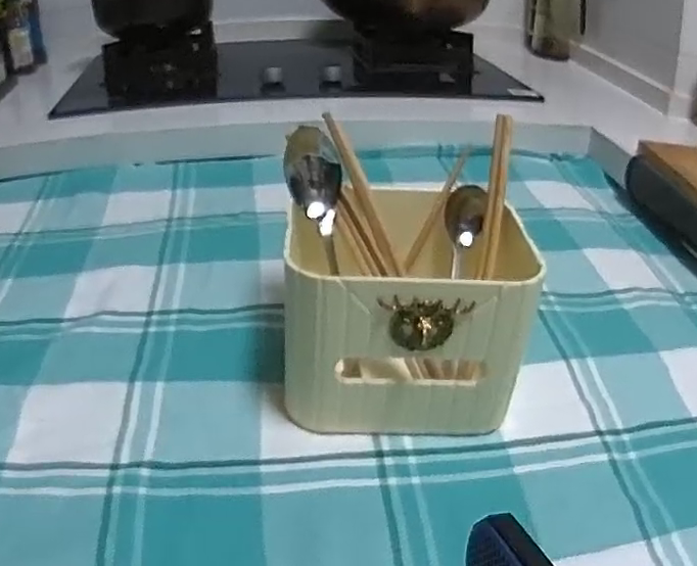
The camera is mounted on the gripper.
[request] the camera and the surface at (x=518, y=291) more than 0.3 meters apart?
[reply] Yes
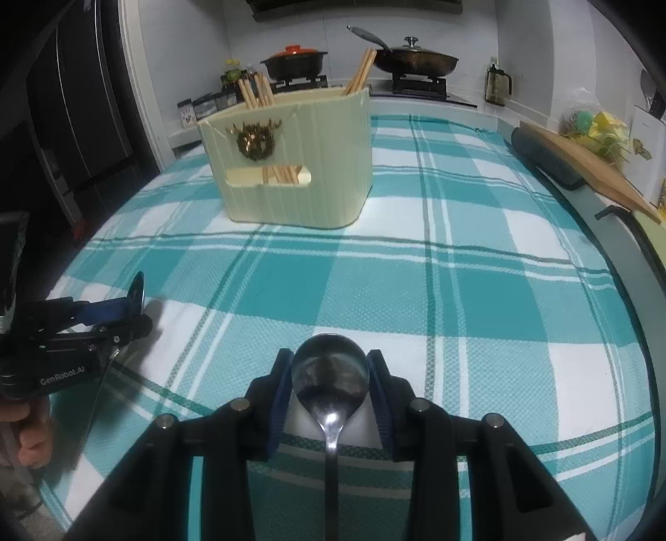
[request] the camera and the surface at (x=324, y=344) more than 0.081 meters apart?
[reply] Yes
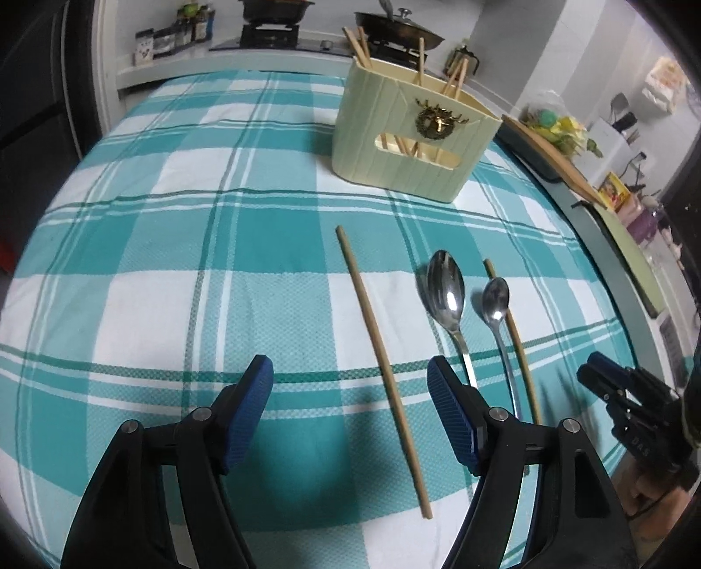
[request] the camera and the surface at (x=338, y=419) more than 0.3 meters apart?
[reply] No
